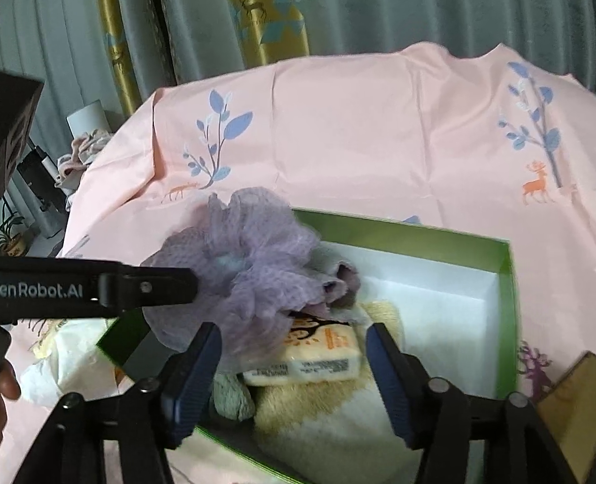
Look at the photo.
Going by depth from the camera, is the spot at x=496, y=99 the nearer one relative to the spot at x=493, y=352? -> No
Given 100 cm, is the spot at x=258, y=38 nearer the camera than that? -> Yes
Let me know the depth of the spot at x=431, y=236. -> 21.4 cm
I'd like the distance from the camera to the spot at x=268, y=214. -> 18.1 cm
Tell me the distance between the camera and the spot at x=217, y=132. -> 49.4 cm
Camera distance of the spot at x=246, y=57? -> 80.9 cm
